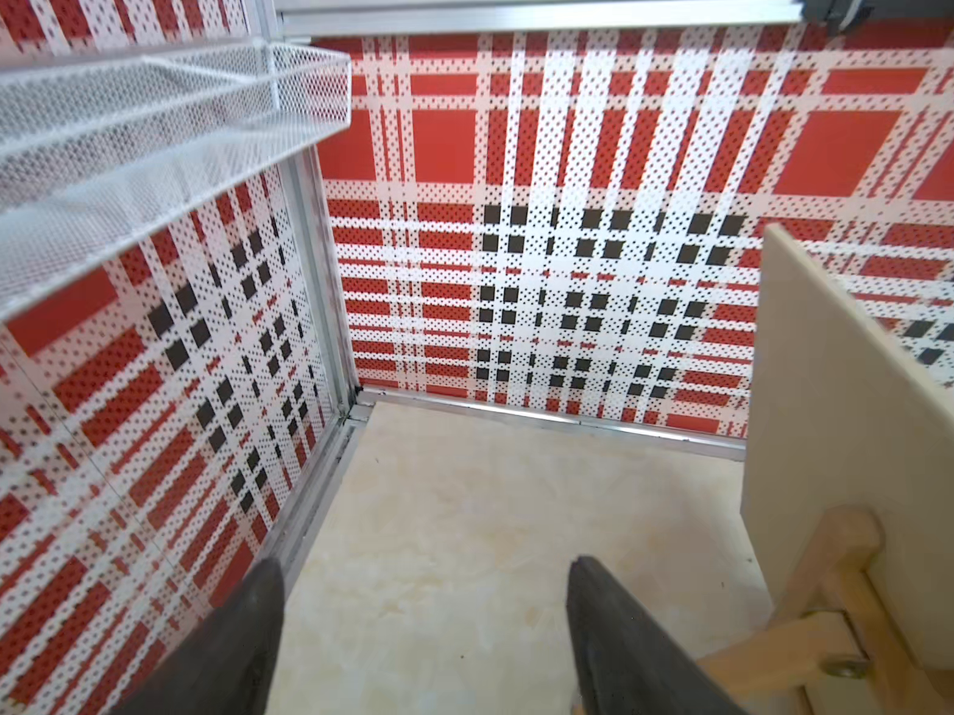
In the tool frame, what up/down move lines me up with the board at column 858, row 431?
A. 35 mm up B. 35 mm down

B.

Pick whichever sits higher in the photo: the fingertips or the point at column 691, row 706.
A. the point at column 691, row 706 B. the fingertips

B.

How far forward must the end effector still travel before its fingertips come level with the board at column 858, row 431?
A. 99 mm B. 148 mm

A.

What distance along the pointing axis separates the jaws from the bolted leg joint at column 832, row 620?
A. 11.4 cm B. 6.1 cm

B.

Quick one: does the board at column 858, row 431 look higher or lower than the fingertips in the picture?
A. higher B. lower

A.

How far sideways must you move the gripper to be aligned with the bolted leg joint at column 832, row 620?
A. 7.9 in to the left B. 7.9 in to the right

B.

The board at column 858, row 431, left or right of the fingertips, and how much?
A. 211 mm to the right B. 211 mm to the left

A.

